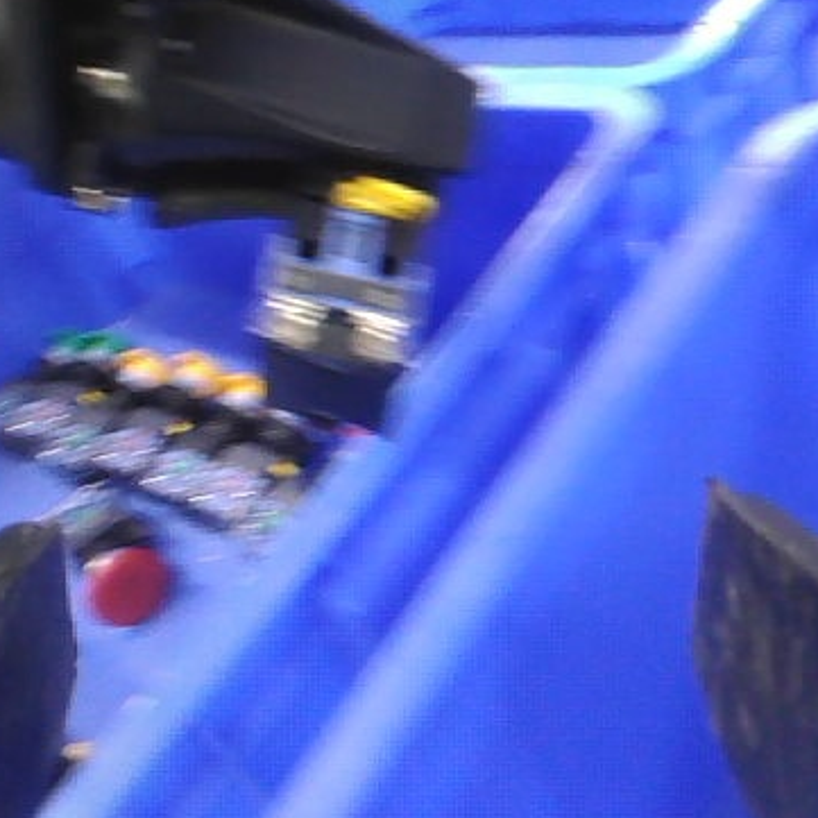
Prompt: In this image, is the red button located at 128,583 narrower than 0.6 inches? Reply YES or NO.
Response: NO

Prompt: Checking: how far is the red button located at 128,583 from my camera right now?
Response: 0.492 meters

